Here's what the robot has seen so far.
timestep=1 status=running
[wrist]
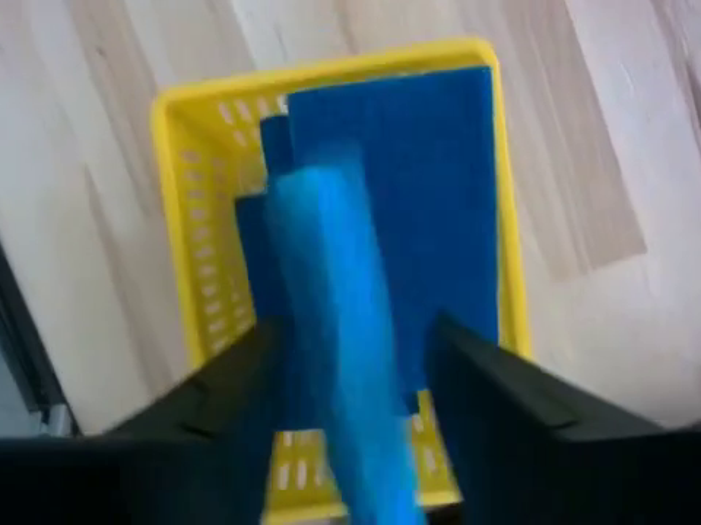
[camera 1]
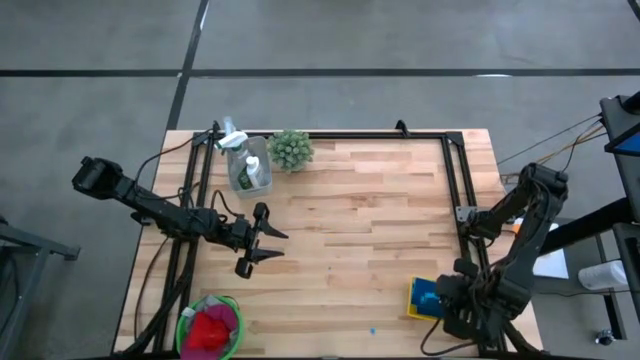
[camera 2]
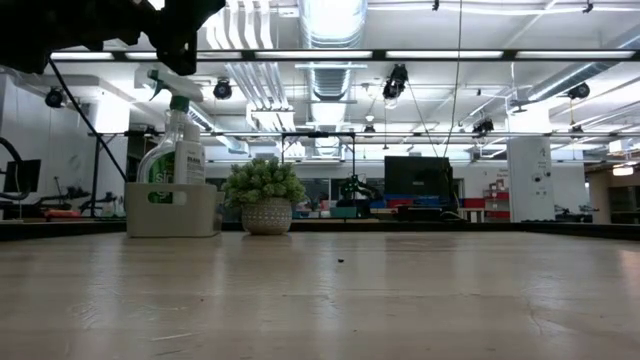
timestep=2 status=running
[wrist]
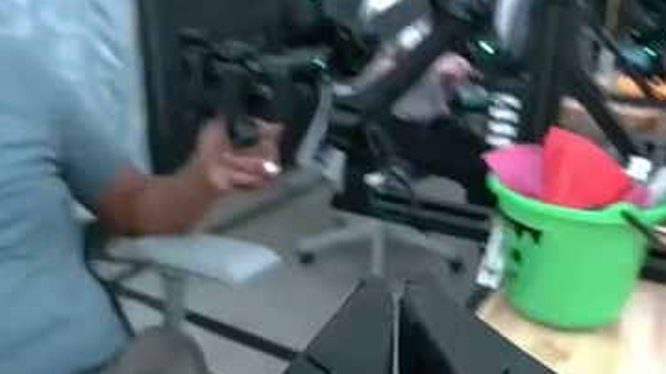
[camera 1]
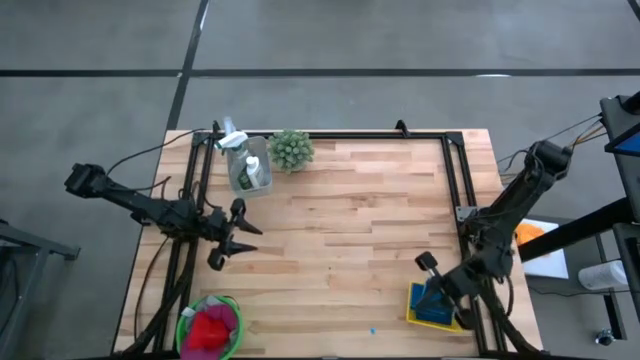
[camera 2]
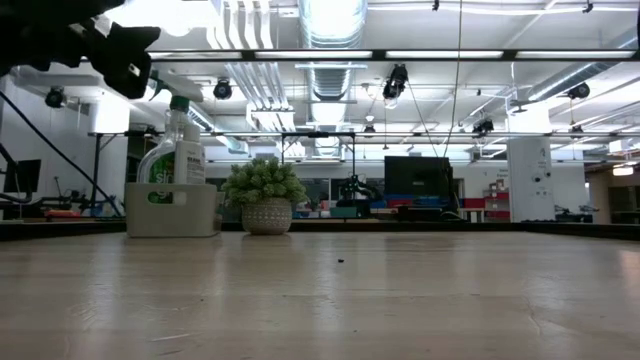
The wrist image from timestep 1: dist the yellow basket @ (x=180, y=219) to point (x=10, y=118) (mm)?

129 millimetres

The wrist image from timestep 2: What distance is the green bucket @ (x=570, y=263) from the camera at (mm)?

527 millimetres

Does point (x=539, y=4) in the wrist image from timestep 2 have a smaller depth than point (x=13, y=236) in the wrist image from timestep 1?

no

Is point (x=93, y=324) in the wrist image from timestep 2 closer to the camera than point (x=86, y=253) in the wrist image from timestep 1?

no

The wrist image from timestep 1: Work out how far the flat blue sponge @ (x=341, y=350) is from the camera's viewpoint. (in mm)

99 millimetres

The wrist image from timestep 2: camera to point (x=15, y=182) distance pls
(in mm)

709 millimetres

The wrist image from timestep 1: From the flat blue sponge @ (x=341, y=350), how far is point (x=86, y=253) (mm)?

178 millimetres

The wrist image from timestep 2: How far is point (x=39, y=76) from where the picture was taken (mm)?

797 millimetres

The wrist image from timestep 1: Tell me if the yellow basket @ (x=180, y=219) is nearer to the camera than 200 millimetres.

yes

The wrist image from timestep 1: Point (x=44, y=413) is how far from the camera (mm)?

224 millimetres

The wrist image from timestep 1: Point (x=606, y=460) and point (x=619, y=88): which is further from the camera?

point (x=619, y=88)

